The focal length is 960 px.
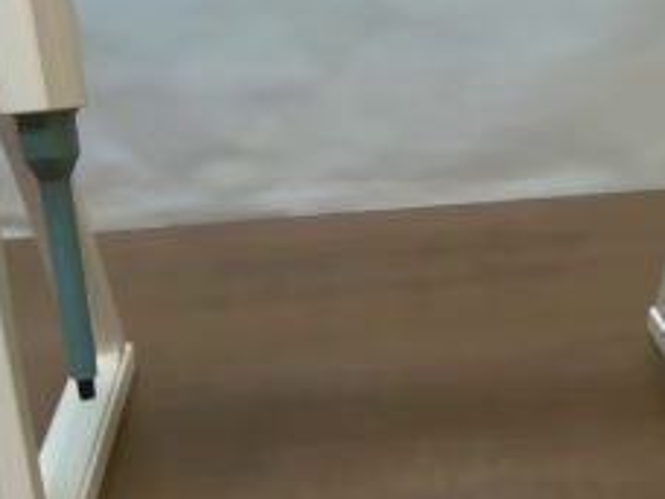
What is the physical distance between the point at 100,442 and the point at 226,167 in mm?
265

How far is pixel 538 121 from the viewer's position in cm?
63.3

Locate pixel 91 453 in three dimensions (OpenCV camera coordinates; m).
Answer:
(-0.099, 0.085, 0.399)

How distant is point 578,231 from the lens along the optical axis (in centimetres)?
59.3

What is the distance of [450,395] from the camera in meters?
0.440

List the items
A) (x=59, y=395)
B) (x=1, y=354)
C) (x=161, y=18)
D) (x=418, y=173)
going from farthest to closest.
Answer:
(x=418, y=173) > (x=161, y=18) > (x=59, y=395) > (x=1, y=354)

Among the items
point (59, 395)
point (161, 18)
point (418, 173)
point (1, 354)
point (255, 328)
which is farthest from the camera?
point (418, 173)

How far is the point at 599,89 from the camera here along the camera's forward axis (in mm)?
627

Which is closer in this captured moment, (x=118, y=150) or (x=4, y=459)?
(x=4, y=459)

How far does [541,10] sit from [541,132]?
0.258 ft

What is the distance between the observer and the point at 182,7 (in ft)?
1.965

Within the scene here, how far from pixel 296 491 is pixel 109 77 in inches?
12.87

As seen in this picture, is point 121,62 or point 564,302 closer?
point 564,302

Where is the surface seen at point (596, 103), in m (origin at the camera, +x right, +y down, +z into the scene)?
(0.175, -0.096, 0.630)

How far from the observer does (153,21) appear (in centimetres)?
60.1

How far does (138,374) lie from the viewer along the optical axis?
480 millimetres

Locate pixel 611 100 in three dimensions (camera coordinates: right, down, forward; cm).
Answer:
(18.5, -9.8, 62.9)

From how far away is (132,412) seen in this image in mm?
448

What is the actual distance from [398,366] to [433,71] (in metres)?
0.229

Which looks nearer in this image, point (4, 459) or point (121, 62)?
point (4, 459)

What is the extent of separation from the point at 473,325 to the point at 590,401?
0.087 m

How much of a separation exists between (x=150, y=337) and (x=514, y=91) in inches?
11.18

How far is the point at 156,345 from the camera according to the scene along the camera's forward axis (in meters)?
0.503
